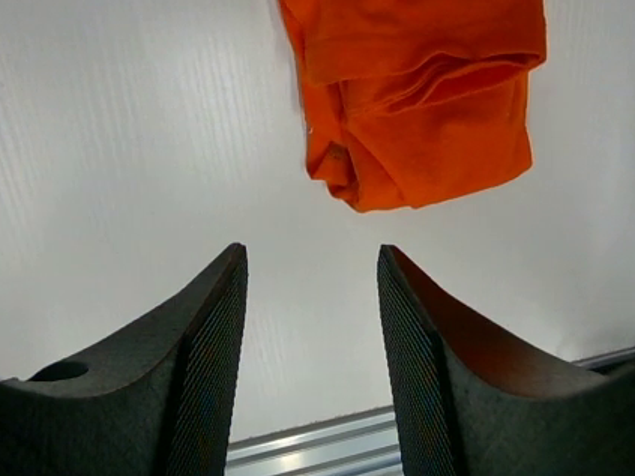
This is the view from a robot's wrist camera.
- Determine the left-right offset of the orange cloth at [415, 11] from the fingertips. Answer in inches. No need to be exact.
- right by 2 in
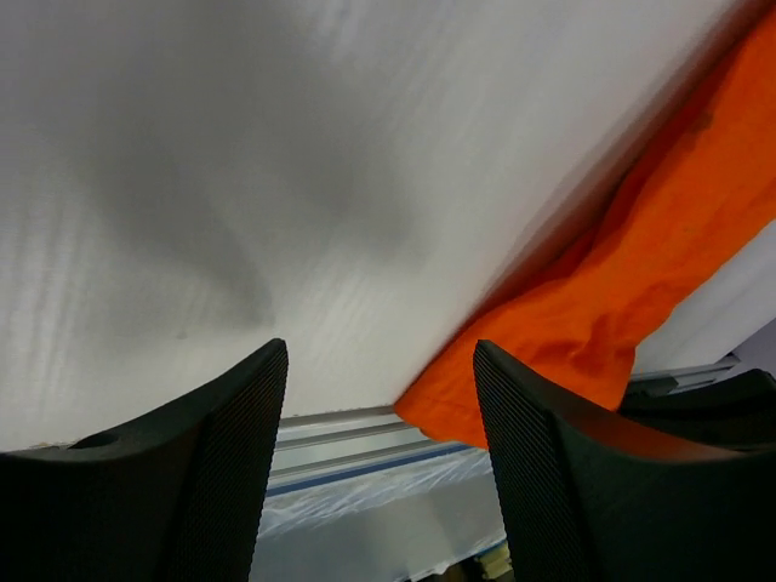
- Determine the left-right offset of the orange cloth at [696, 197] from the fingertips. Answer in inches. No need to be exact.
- right by 5 in
